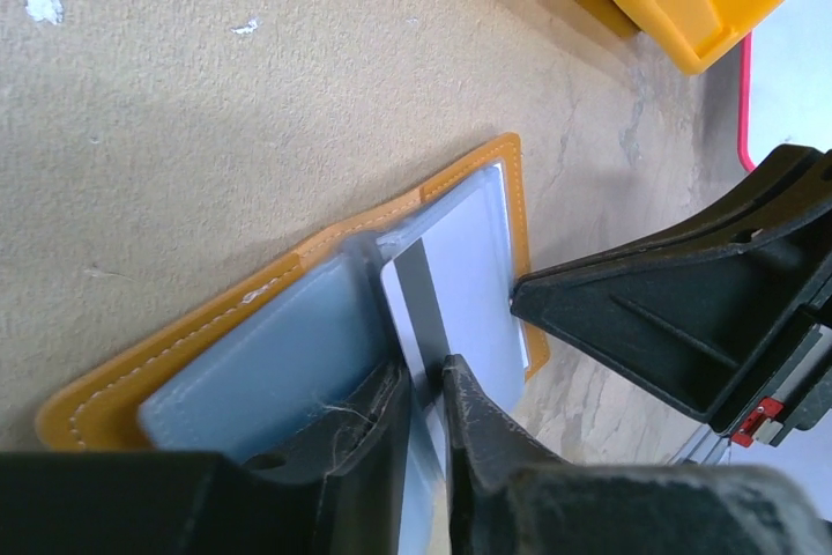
Prompt: how far to the tan-brown leather-like bifold card holder at (88, 416) from the fingertips
Tell me briefly.
Response: 8.2 centimeters, roughly.

